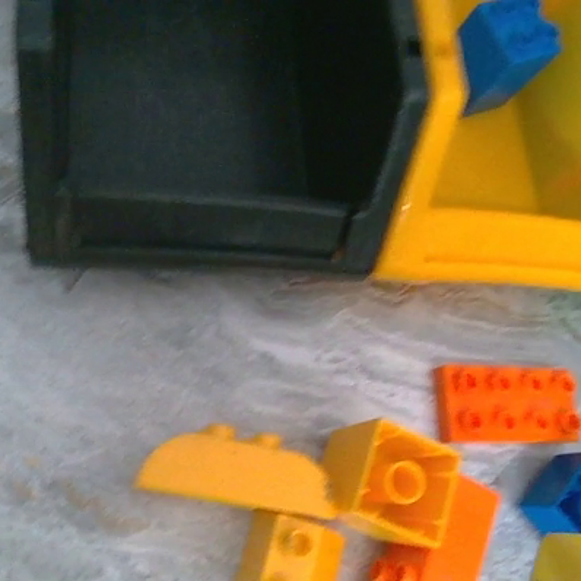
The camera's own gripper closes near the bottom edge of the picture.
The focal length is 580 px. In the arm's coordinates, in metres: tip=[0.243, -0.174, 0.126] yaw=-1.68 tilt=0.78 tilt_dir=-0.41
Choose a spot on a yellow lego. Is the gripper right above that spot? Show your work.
Yellow lego: at (286, 575)
Going straight down, the gripper lands at: (154, 544)
Error right in the picture ≈ 0.037 m
Error up in the picture ≈ -0.008 m
Picture right, in the arm's axes = (cos(yaw), sin(yaw)) = (cos(-1.68), sin(-1.68)) = (-0.109, -0.994)
Picture up, in the arm's axes = (-sin(yaw), cos(yaw)) = (0.994, -0.109)
Move = error right · picture right + error up · picture up = 0.037 · (-0.109, -0.994) + (-0.008) · (0.994, -0.109) = (-0.012, -0.036) m
New position = tip + move = (0.243, -0.174) + (-0.012, -0.036) = (0.231, -0.210) m
Distance to move = √((-0.012)² + (-0.036)²) = 0.038 m
Lined up (within 0.02 m)? 0.038 ≥ 0.02, so no
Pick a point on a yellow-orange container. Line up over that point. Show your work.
Yellow-orange container: at (556, 189)
Going straight down, the gripper lands at: (154, 544)
Error right in the picture ≈ 0.179 m
Error up in the picture ≈ 0.157 m
Picture right, in the arm's axes = (cos(yaw), sin(yaw)) = (cos(-1.68), sin(-1.68)) = (-0.109, -0.994)
Picture up, in the arm's axes = (-sin(yaw), cos(yaw)) = (0.994, -0.109)
Move = error right · picture right + error up · picture up = 0.179 · (-0.109, -0.994) + 0.157 · (0.994, -0.109) = (0.137, -0.195) m
New position = tip + move = (0.243, -0.174) + (0.137, -0.195) = (0.380, -0.369) m
Distance to move = √(0.137² + (-0.195)²) = 0.238 m
Already lined up (within 0.02 m)? 0.238 ≥ 0.02, so no
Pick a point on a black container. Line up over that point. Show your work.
Black container: at (222, 132)
Going straight down, the gripper lands at: (154, 544)
Error right in the picture ≈ 0.020 m
Error up in the picture ≈ 0.165 m
Picture right, in the arm's axes = (cos(yaw), sin(yaw)) = (cos(-1.68), sin(-1.68)) = (-0.109, -0.994)
Picture up, in the arm's axes = (-sin(yaw), cos(yaw)) = (0.994, -0.109)
Move = error right · picture right + error up · picture up = 0.020 · (-0.109, -0.994) + 0.165 · (0.994, -0.109) = (0.162, -0.038) m
New position = tip + move = (0.243, -0.174) + (0.162, -0.038) = (0.405, -0.212) m
Distance to move = √(0.162² + (-0.038)²) = 0.166 m
Already lined up (within 0.02 m)? 0.166 ≥ 0.02, so no
